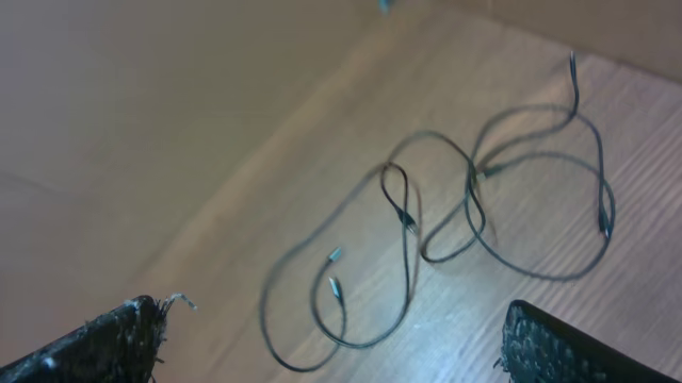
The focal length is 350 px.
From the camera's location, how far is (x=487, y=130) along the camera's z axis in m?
0.56

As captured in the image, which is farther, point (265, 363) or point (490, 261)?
point (265, 363)

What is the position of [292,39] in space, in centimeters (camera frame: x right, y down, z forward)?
(-8.6, -28.4, 65.2)

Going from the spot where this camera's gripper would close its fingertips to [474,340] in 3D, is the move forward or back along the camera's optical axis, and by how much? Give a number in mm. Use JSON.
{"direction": "forward", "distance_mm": 358}

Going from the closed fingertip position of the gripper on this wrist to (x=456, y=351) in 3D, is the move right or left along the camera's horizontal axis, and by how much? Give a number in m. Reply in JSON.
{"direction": "right", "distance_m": 0.158}

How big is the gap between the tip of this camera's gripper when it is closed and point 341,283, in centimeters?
47.5

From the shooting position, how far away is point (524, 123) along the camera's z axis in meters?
0.54

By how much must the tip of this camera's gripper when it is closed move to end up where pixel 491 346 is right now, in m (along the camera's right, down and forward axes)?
(0.199, 0.168, 0.349)

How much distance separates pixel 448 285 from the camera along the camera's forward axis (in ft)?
1.61

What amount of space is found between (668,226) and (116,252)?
0.88m

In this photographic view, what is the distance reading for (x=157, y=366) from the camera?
24.89 inches

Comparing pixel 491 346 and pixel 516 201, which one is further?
pixel 516 201

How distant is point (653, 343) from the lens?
0.39m

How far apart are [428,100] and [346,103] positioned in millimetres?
163

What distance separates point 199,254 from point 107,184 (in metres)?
0.21

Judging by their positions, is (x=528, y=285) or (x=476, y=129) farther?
(x=476, y=129)

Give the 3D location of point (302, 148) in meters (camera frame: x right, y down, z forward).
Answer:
(-0.072, -0.083, 0.694)

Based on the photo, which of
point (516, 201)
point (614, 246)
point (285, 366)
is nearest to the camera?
point (614, 246)

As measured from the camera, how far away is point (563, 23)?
534mm

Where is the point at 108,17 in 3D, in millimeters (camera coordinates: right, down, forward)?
(-310, -233, 462)

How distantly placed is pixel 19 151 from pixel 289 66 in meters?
0.45

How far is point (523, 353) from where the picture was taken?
0.283 ft

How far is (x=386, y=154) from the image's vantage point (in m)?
0.61

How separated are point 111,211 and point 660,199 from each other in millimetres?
839

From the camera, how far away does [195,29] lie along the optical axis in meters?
0.54

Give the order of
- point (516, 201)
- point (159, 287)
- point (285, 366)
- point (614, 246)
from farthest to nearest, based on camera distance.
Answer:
point (159, 287) > point (285, 366) > point (516, 201) > point (614, 246)

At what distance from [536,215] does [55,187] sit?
28.70 inches
